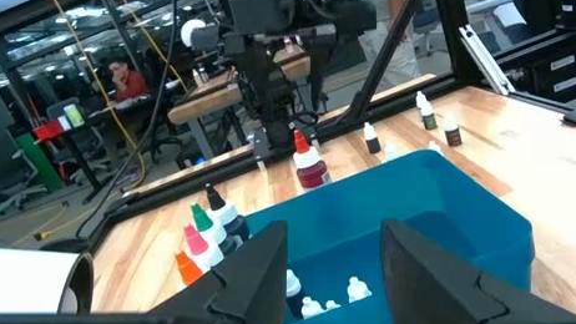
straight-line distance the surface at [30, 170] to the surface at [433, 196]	409 cm
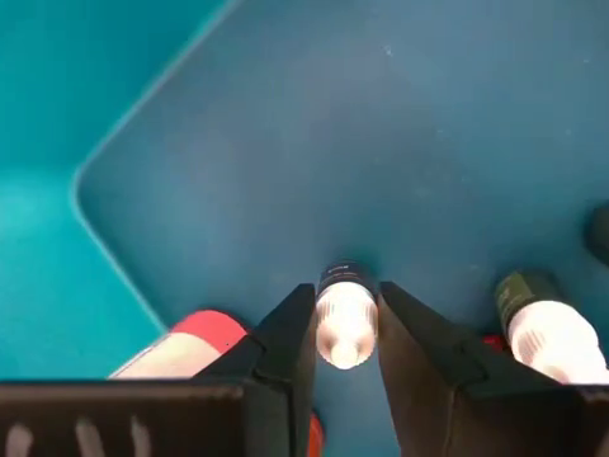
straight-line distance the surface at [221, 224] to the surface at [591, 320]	12 cm
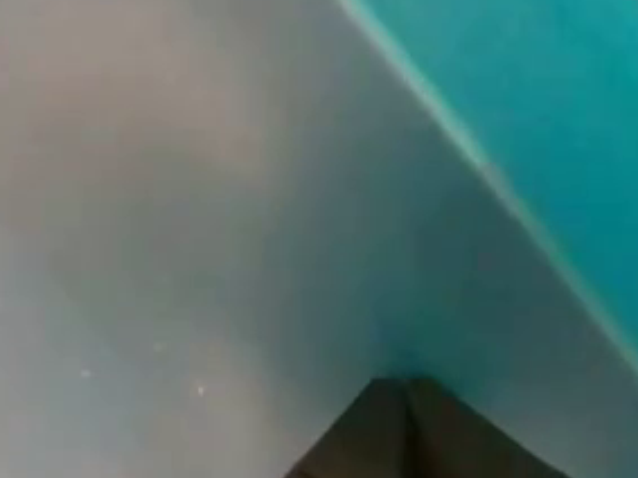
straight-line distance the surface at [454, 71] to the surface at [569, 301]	3 cm
